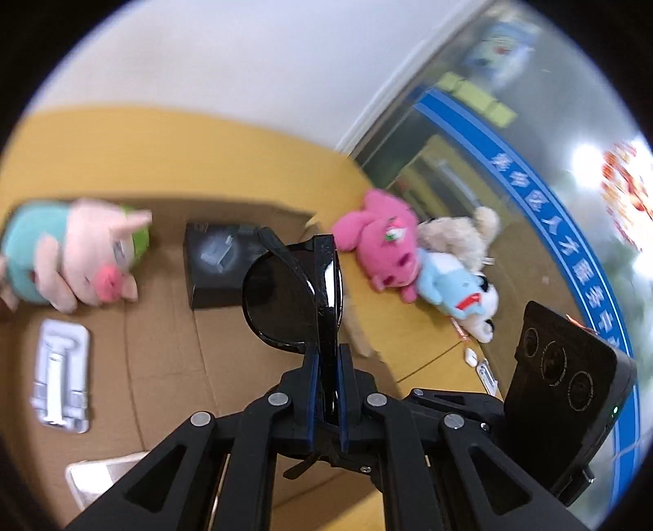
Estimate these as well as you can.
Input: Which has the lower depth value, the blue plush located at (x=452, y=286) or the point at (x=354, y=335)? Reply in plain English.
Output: The point at (x=354, y=335) sits closer.
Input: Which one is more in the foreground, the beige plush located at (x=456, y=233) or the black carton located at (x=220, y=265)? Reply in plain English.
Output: The black carton is nearer the lens.
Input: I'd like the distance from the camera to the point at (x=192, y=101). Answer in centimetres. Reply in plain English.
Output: Roughly 47.1 cm from the viewpoint.
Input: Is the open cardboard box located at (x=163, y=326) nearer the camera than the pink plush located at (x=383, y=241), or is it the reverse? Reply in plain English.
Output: The open cardboard box is nearer the lens.
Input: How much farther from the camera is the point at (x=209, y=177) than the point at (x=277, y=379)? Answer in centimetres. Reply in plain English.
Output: Roughly 13.0 cm farther from the camera.
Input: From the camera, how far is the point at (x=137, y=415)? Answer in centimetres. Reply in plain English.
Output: I'd say 15.3 cm.
